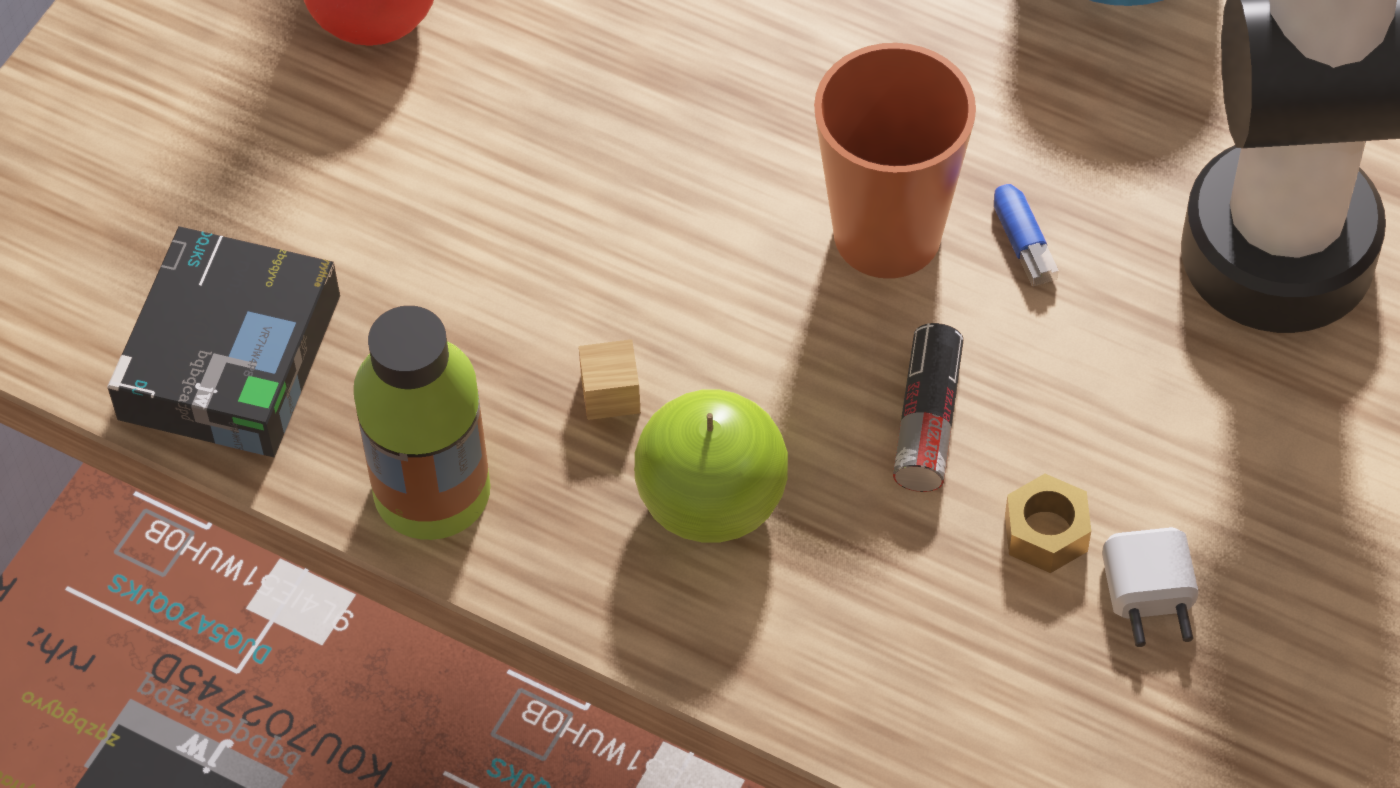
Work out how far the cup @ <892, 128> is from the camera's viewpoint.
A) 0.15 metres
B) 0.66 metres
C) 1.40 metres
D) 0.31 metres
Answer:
C
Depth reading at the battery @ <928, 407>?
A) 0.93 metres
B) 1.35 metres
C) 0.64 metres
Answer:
B
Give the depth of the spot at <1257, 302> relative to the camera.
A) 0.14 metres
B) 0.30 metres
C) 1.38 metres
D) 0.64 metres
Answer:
C
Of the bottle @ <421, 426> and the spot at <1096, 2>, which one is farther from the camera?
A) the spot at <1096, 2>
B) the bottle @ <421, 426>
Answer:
A
